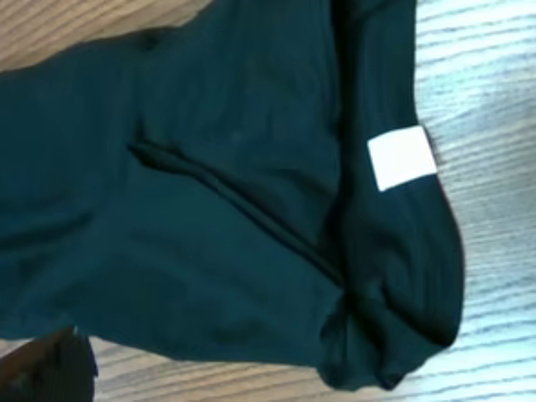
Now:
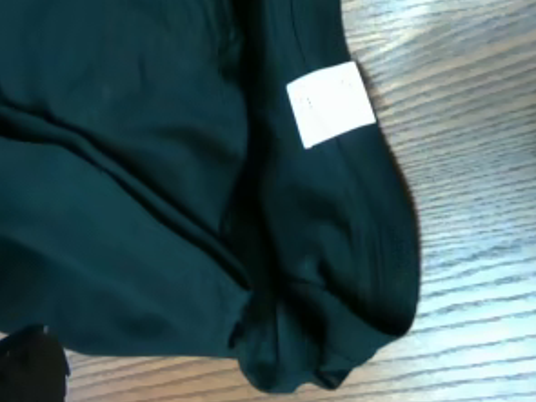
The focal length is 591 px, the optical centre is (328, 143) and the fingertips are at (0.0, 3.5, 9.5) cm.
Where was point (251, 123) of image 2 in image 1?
[342, 167]
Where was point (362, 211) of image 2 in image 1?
[420, 244]
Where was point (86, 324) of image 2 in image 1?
[177, 332]
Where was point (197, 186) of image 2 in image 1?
[299, 213]
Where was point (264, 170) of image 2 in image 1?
[346, 207]
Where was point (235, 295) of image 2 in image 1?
[331, 292]
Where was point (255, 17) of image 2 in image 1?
[350, 89]
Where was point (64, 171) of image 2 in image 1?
[190, 197]
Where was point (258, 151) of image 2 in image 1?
[345, 191]
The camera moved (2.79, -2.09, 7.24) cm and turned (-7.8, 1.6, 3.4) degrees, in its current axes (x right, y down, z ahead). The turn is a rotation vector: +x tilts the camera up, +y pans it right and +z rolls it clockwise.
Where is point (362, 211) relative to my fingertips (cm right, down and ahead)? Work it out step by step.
Match in image 1: (420, 244)
Lens distortion: small
Corrected for the turn = (420, 244) rotated by (7.8, -1.6, -3.4) degrees = (405, 157)
Parallax in y = 157 - 211 = -54 px
Pixels from centre = 157 - 143 = 14 px
Depth = (focal length · move down - pixels from centre · move ahead) / parallax = (591 · (-2.09) - 14 · 7.24) / (-54) = (-1235.19 - 101.36) / (-54) = -1336.55 / (-54) = 24.8 cm
Right of the camera = (x - centre x) · depth / focal length = (362 - 328) · 24.8 / 591 = 1.4 cm
Down from the camera = (y - centre y) · depth / focal length = (211 - 143) · 24.8 / 591 = 2.9 cm
From the fingertips = (right, down, depth) - fingertips = (1.4, 2.9, 24.8) - (0.0, 3.5, 9.5) = (1.4, -0.6, 15.3) cm
Would closing now pinch that exact spot? no
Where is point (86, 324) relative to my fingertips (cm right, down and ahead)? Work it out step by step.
Match in image 1: (177, 332)
Lens distortion: small
Corrected for the turn = (177, 332) rotated by (7.8, -1.6, -3.4) degrees = (174, 256)
Parallax in x = 174 - 86 = 88 px
Pixels from centre = 174 - 328 = -154 px
Depth = (focal length · move right - pixels from centre · move ahead) / parallax = (591 · 2.79 - (-154) · 7.24) / 88 = (1648.89 - (-1114.96)) / 88 = 2763.85 / 88 = 31.4 cm
Right of the camera ≈ -13.0 cm
Down from the camera ≈ 9.7 cm
From the fingertips = (right, down, depth) - fingertips = (-13.0, 9.7, 31.4) - (0.0, 3.5, 9.5) = (-13.0, 6.2, 21.9) cm
Would closing now pinch that exact spot? no
